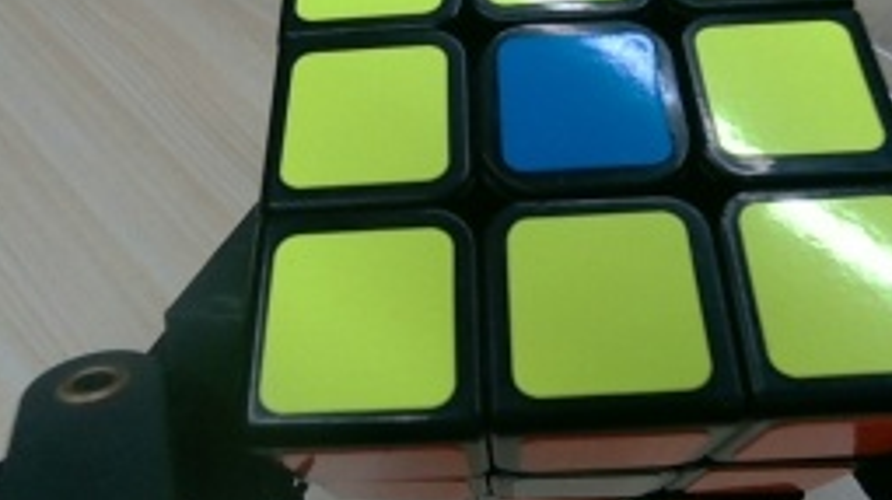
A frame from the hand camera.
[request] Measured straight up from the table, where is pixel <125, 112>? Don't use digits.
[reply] zero centimetres
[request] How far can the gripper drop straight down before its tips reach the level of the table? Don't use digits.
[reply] nine centimetres
